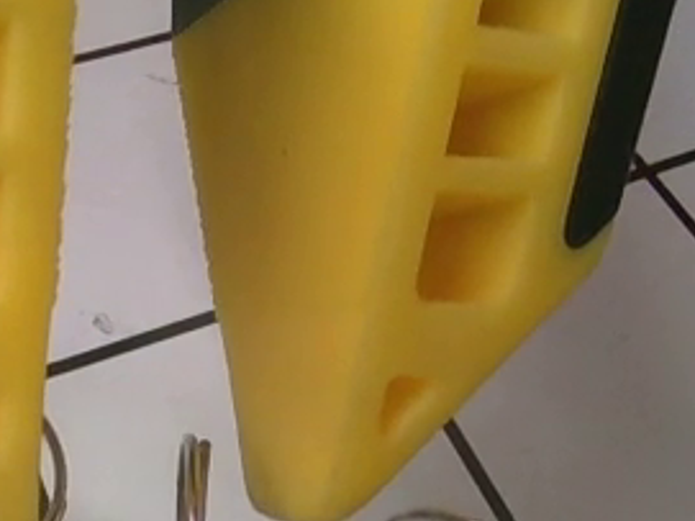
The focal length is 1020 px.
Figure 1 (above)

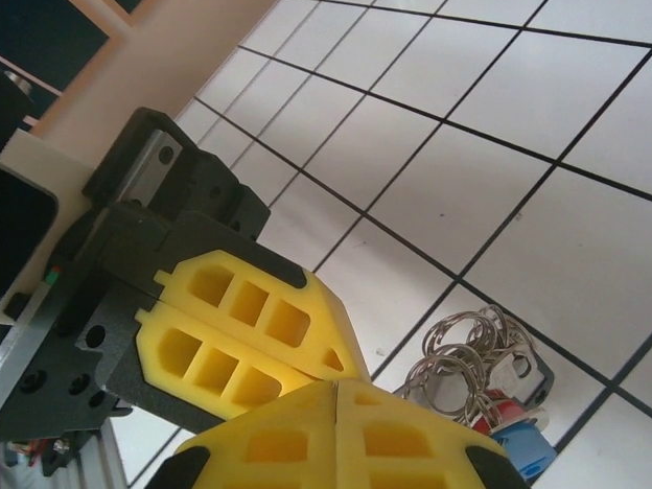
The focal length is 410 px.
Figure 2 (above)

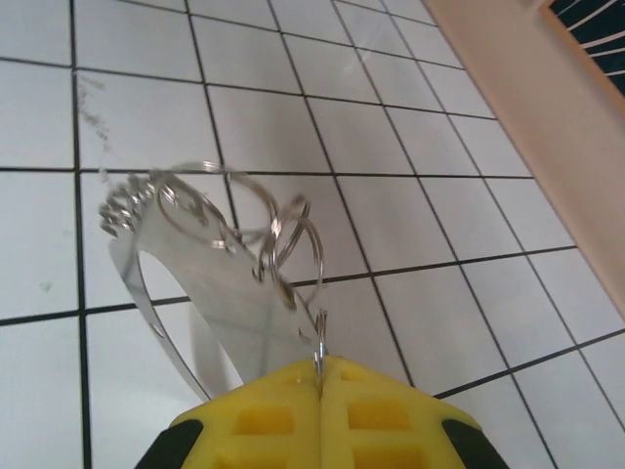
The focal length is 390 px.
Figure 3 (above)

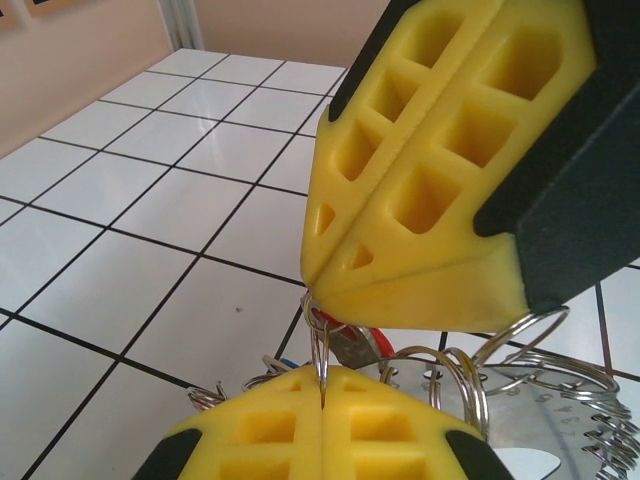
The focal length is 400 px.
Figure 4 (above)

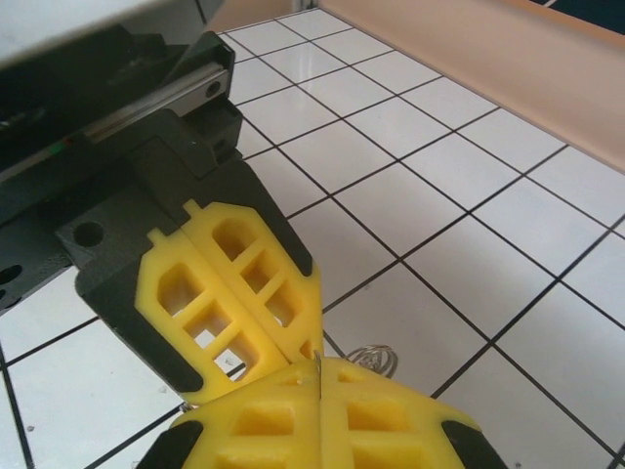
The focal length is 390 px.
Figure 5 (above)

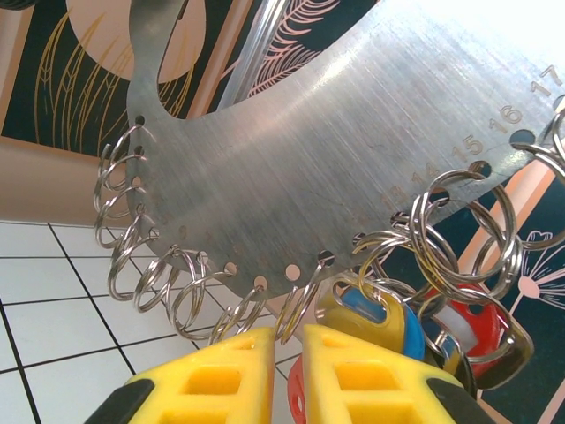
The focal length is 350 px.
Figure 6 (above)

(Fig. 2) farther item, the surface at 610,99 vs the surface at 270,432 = The surface at 610,99
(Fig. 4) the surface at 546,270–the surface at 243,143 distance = 42 centimeters
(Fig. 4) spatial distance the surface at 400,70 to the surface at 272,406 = 7 centimeters
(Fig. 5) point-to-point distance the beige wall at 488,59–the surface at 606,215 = 28 centimeters
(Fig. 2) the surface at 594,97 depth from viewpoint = 28 centimeters
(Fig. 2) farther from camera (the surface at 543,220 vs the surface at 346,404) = The surface at 543,220
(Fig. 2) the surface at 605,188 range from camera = 25 centimeters
